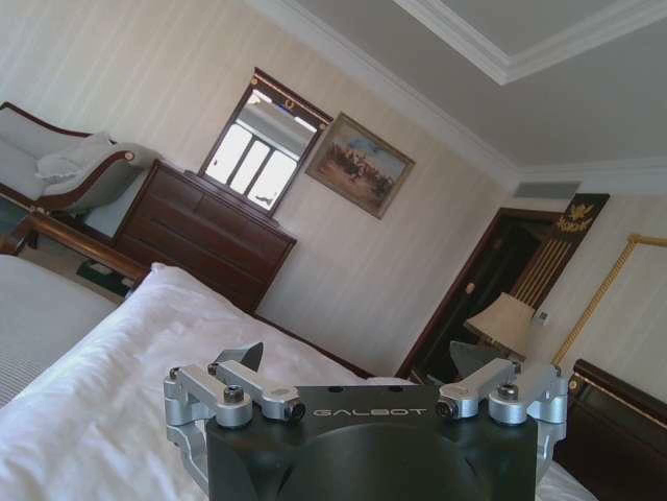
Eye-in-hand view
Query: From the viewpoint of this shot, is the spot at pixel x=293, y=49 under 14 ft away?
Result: Yes
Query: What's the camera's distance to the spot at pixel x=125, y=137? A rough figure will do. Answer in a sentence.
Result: It's about 10 ft away.
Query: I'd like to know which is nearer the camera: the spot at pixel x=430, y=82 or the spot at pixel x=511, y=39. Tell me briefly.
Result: the spot at pixel x=511, y=39
